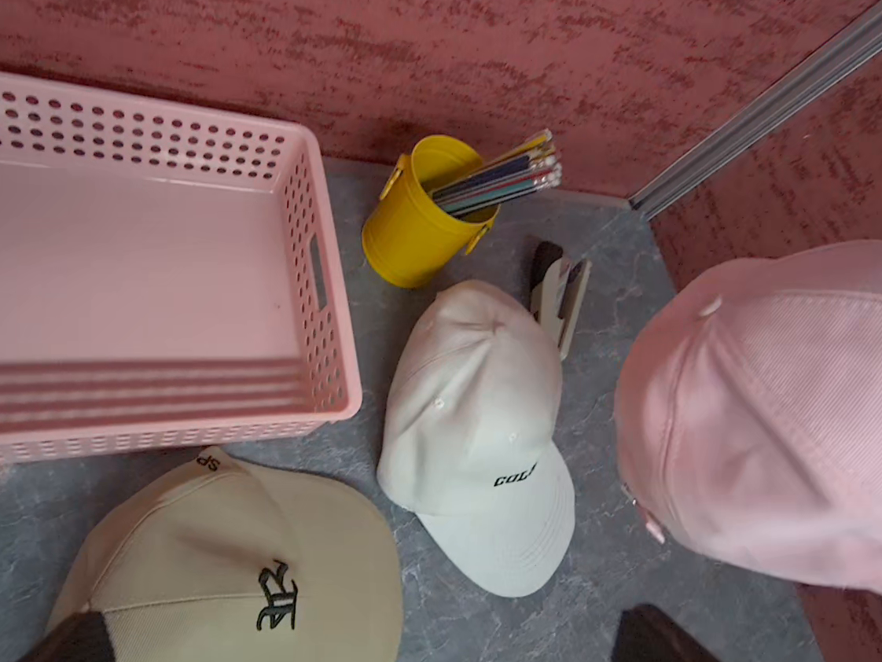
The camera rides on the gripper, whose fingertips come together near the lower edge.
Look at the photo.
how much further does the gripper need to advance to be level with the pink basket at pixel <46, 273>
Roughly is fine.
Looking down the gripper's axis, the fingertips are behind the pink basket at pixel <46, 273> by 33 centimetres.
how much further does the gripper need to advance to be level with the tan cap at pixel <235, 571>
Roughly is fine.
Depth-wise, along the approach, the tan cap at pixel <235, 571> lies in front of the fingers by 16 centimetres.
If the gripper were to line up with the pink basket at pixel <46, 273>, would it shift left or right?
The pink basket at pixel <46, 273> is positioned to the gripper's left.
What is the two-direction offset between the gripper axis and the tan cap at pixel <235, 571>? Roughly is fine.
Aligning the claw with the tan cap at pixel <235, 571> in the tool frame takes 8 centimetres left and 18 centimetres down.
